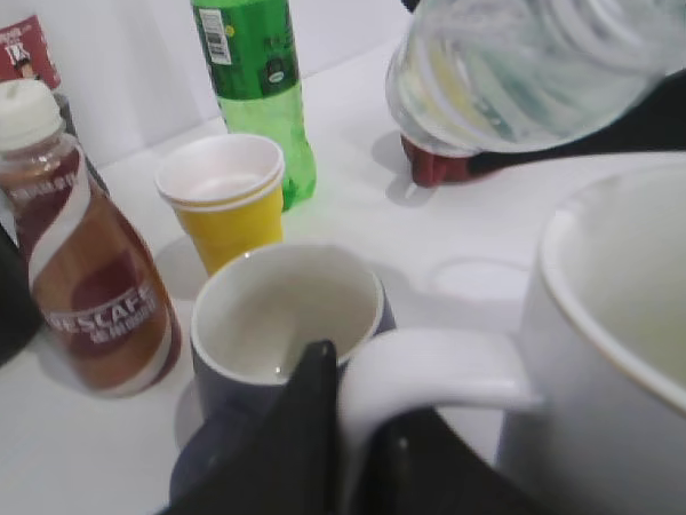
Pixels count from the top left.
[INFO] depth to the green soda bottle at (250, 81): 35.9 cm
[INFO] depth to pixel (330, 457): 8.7 cm
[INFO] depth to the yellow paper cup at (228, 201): 29.5 cm
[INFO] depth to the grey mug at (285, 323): 26.4 cm
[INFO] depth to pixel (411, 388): 8.3 cm
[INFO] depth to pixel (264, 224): 31.8 cm
